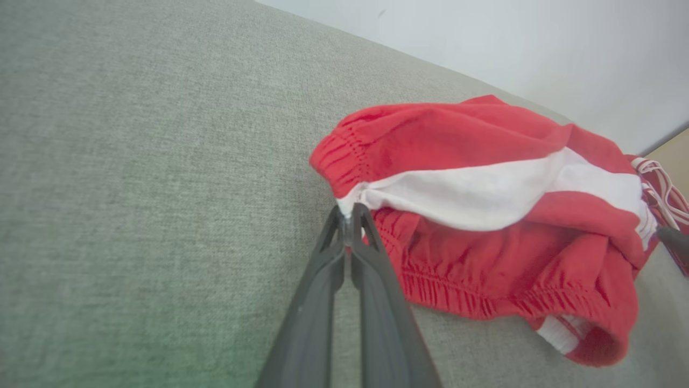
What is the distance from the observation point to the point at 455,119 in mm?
108

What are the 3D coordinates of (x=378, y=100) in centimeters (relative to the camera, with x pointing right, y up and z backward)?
(2.6, 8.4, -20.7)

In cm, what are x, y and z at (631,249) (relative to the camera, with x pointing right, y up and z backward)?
(17.6, -2.7, -15.0)

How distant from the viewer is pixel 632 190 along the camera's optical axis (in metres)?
0.171

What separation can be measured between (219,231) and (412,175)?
8.3cm

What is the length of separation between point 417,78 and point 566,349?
0.855ft

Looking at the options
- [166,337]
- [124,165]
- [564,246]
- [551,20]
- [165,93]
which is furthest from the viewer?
[551,20]

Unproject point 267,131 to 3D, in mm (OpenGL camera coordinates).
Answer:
(-43, 41, -143)

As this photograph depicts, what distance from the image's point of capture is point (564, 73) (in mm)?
620

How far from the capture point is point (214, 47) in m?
0.169

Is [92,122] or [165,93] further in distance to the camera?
[165,93]

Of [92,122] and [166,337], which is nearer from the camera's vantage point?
[166,337]

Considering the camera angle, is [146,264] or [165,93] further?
[165,93]

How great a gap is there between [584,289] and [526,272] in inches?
1.07

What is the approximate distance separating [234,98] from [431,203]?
12.3 centimetres

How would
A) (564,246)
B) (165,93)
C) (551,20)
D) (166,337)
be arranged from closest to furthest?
(166,337) → (165,93) → (564,246) → (551,20)

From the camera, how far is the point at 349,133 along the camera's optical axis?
4.12 inches

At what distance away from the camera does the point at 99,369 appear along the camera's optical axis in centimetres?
7.3

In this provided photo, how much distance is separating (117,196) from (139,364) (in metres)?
0.062

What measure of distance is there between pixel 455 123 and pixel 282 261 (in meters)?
0.093

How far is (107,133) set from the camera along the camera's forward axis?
0.108 m

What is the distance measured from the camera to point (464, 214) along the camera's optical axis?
0.116 metres

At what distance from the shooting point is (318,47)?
231 mm
